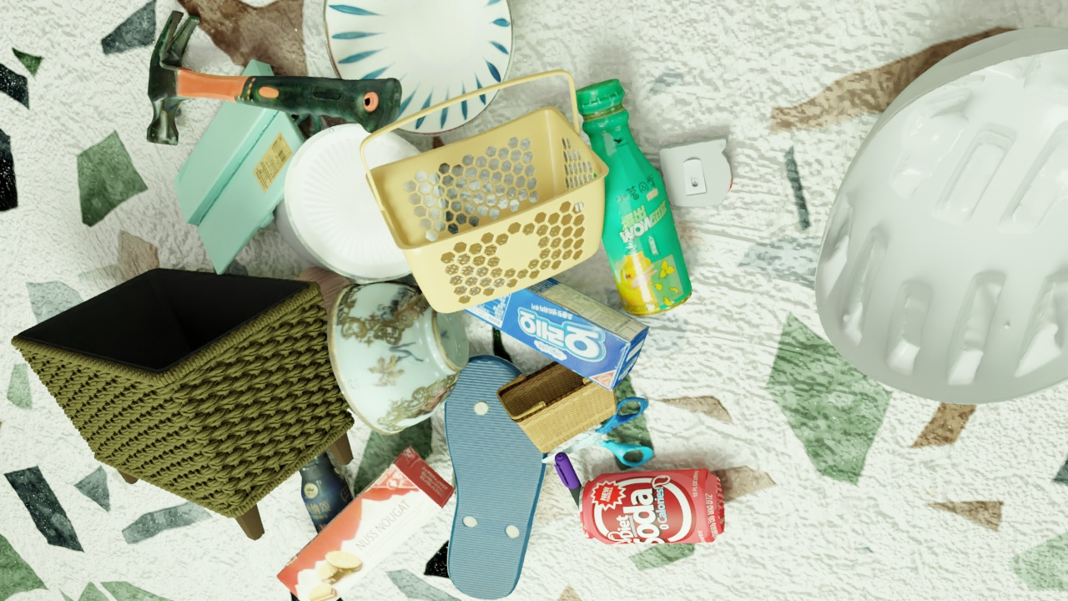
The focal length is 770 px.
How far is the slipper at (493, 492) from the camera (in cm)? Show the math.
Edges: (491, 355), (498, 598)
Actual size across the line of sight: about 27.4 cm
Size in the image = sqrt((498 - 491)^2 + (598 - 355)^2) = 243 px
Distance from the camera = focal length * actual size / size in the image = 770 * 27.4 / 243 = 86.8 cm
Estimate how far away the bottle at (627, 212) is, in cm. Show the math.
Edges: (598, 82), (660, 313)
Actual size across the line of sight: about 21.6 cm
Size in the image = sqrt((660 - 598)^2 + (313 - 82)^2) = 239 px
Distance from the camera = focal length * actual size / size in the image = 770 * 21.6 / 239 = 69.6 cm
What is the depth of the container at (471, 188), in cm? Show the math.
Edges: (394, 243), (603, 161)
Actual size across the line of sight: about 19.0 cm
Size in the image = sqrt((603 - 394)^2 + (243 - 161)^2) = 225 px
Distance from the camera = focal length * actual size / size in the image = 770 * 19.0 / 225 = 65.0 cm
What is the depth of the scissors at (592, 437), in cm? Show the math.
Edges: (544, 457), (653, 456)
Actual size across the line of sight: about 11.4 cm
Size in the image = sqrt((653 - 544)^2 + (457 - 456)^2) = 109 px
Distance from the camera = focal length * actual size / size in the image = 770 * 11.4 / 109 = 80.5 cm
